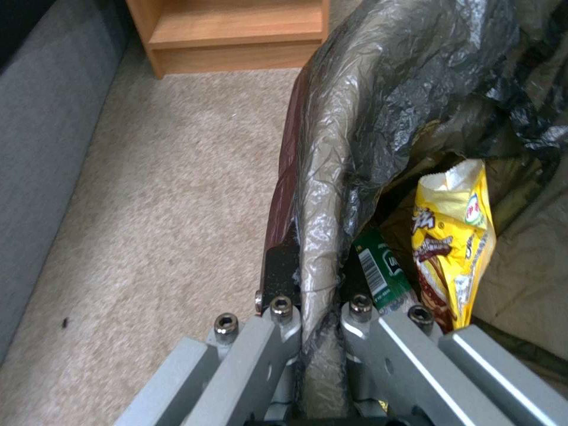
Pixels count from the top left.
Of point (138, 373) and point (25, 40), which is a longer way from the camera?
point (25, 40)
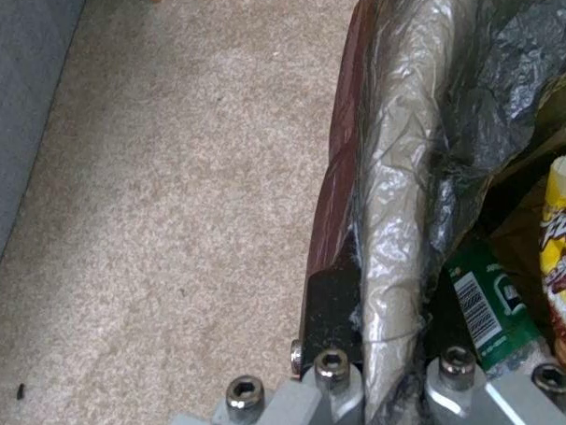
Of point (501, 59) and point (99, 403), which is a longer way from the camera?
point (99, 403)
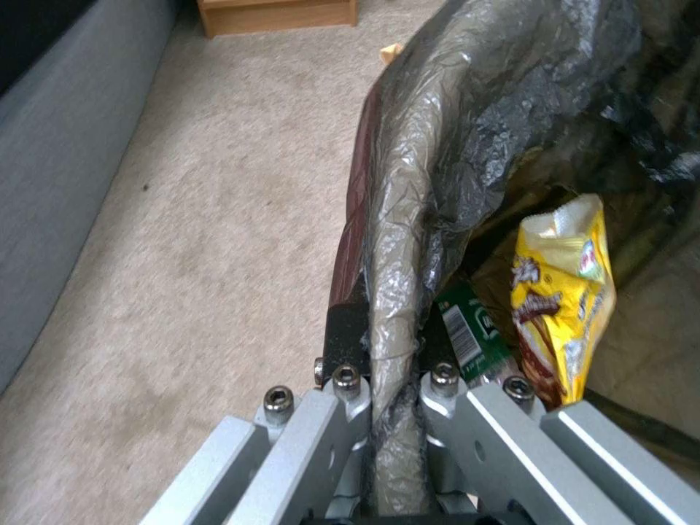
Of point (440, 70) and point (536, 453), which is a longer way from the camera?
point (440, 70)
